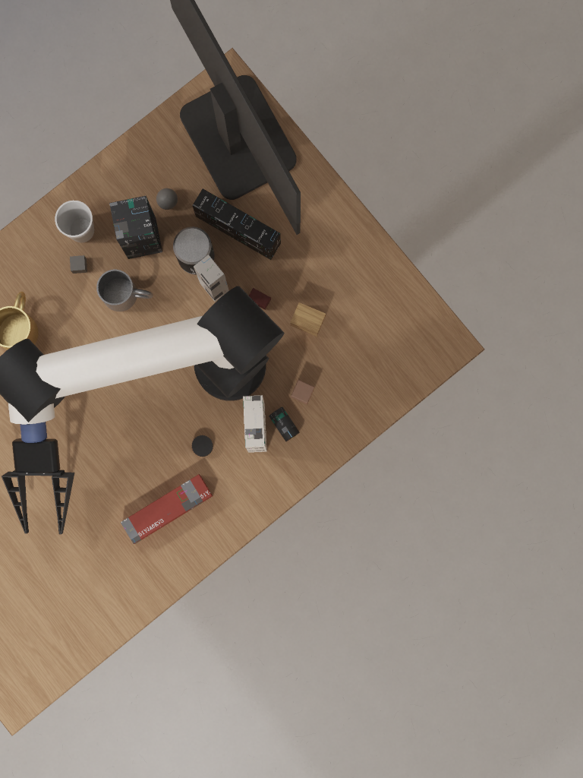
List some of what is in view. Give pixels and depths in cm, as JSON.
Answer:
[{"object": "block", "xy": [259, 298], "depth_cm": 275.9}]

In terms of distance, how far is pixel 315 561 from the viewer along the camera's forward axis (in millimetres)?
3514

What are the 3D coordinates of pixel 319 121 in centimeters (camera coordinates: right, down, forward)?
(7.4, -69.5, 363.5)

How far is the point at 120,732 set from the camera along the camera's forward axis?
11.386 ft

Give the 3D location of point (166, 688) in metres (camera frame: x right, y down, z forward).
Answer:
(-0.312, 0.747, 3.482)

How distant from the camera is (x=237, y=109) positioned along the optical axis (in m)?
2.542

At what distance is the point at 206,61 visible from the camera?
2625 millimetres

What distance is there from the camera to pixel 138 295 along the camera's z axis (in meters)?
2.761

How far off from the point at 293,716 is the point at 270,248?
133.6 centimetres

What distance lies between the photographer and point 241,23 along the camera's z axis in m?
3.665

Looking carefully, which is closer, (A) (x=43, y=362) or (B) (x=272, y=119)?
(A) (x=43, y=362)

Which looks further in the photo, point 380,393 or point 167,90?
point 167,90

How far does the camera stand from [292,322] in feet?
8.990

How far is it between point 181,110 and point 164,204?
8.03 inches

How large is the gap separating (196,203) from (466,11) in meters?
1.316

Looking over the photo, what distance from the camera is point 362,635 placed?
3494 mm

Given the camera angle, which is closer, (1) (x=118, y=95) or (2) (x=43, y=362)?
(2) (x=43, y=362)

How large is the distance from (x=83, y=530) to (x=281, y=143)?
2.837 feet
